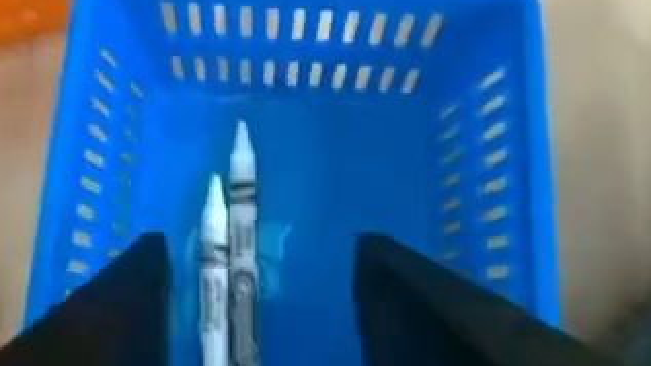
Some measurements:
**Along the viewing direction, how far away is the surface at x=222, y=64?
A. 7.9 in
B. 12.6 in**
A.

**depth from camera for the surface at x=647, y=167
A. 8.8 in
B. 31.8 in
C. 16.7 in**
A.

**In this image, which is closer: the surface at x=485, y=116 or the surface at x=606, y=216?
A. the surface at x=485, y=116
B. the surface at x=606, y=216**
A.

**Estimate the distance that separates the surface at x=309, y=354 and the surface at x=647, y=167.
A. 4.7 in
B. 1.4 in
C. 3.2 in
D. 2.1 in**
A.

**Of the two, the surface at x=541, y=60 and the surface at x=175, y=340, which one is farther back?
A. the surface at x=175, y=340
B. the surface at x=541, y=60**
A.

